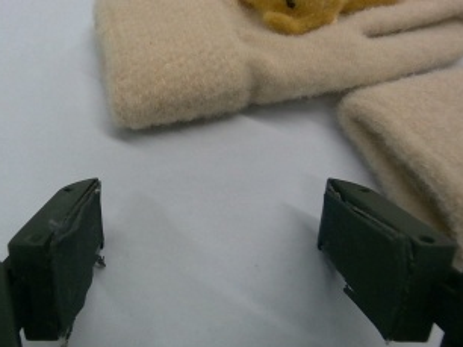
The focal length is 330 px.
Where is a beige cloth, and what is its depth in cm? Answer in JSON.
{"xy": [197, 61], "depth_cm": 12.0}
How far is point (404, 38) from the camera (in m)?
0.132
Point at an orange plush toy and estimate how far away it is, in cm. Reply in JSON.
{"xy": [292, 17], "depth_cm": 13.3}
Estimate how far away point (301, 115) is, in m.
0.137
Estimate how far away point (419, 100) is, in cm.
11.2
